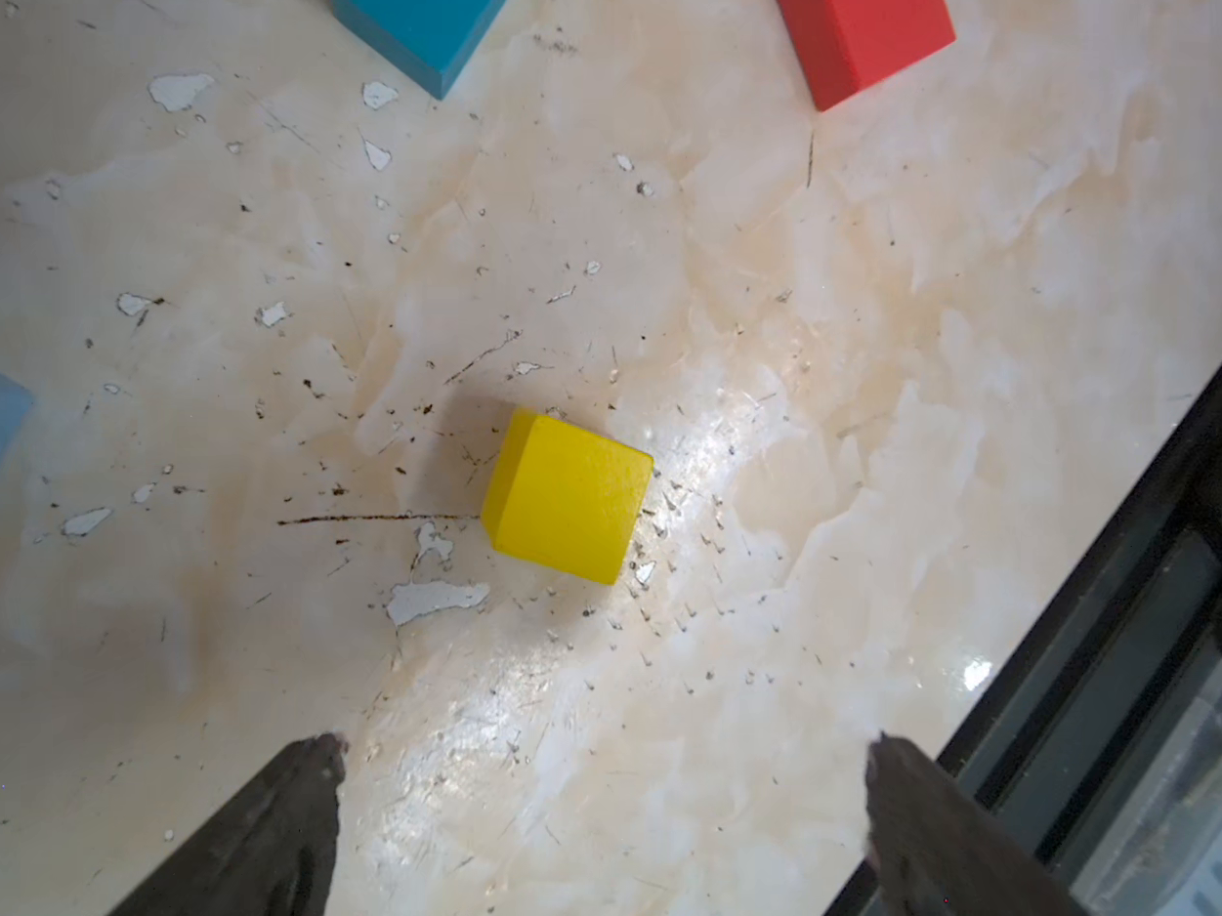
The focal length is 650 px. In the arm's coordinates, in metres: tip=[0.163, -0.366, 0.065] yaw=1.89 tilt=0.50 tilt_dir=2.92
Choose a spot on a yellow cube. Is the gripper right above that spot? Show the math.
Yellow cube: at (566, 509)
Spot straight below the gripper: (524, 640)
Gap right in the image: about 0.003 m
Gap up in the image: about 0.033 m
Image right, in the arm's axes = (cos(yaw), sin(yaw)) = (cos(1.89), sin(1.89)) = (-0.314, 0.949)
Image up, in the arm's axes = (-sin(yaw), cos(yaw)) = (-0.949, -0.314)
Move = gap right * image right + gap up * image up = 0.003 * (-0.314, 0.949) + 0.033 * (-0.949, -0.314) = (-0.032, -0.008) m
Goal = tip + move = (0.163, -0.366) + (-0.032, -0.008) = (0.131, -0.374) m
Distance to move = sqrt((-0.032)^2 + (-0.008)^2) = 0.033 m
Lined up (within 0.02 m)? 0.033 >= 0.02, so no
